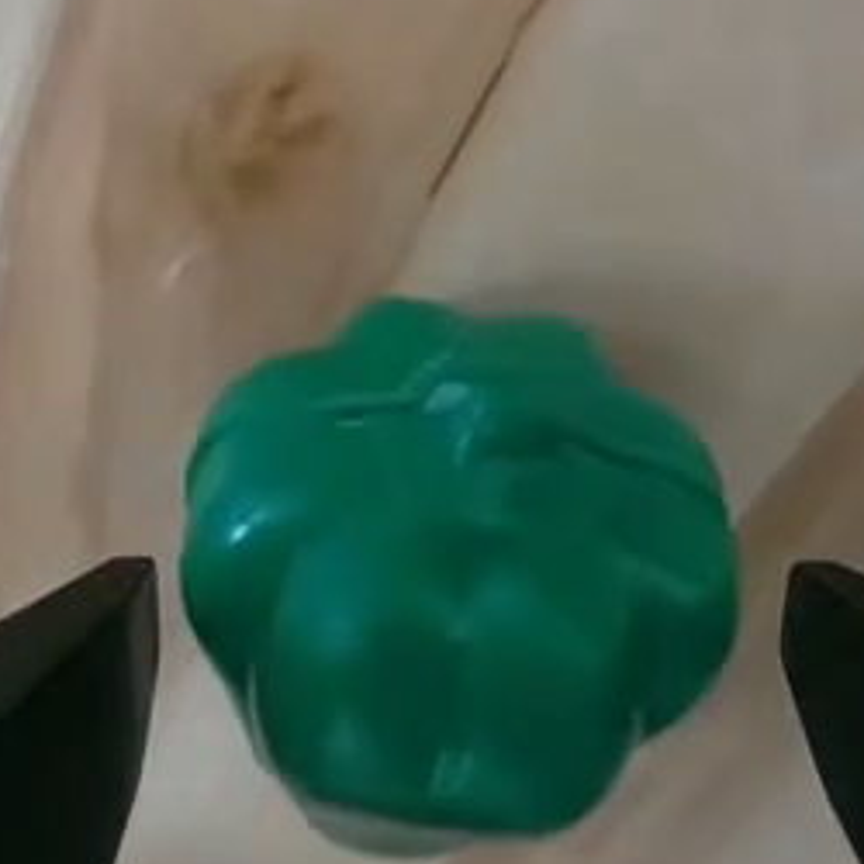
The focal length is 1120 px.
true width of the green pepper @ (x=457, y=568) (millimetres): 51
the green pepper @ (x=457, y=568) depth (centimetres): 9.5
